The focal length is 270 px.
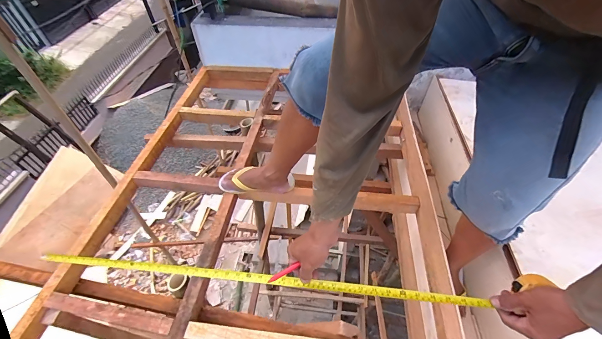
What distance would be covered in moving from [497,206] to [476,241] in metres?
0.267

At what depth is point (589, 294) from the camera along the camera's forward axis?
359 millimetres

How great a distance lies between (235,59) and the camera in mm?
1428

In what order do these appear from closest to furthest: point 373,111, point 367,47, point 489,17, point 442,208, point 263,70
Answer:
point 367,47, point 373,111, point 489,17, point 442,208, point 263,70

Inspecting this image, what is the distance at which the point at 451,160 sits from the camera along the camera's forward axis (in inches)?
45.23

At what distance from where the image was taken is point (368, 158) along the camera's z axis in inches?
15.52

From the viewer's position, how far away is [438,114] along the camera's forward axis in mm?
1130

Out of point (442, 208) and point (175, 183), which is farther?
point (442, 208)

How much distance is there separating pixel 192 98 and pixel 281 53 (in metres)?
0.507

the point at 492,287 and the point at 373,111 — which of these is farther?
the point at 492,287

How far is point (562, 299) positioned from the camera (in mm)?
381

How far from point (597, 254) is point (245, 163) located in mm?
1111

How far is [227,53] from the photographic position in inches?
55.51

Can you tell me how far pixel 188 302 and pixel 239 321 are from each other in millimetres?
145

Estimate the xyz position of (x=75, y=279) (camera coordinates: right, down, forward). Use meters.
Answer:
(-0.656, 0.322, 0.791)

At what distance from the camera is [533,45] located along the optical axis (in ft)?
1.318

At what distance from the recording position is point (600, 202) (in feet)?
2.974

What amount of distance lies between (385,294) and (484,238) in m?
0.485

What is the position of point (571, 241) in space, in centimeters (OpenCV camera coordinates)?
(83.3, 22.1, 83.6)

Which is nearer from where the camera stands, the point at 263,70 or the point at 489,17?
the point at 489,17

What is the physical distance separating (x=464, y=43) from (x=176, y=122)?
1123mm

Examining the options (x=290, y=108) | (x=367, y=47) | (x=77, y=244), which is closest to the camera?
(x=367, y=47)

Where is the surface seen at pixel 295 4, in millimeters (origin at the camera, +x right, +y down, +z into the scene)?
(-27, -782, 1285)
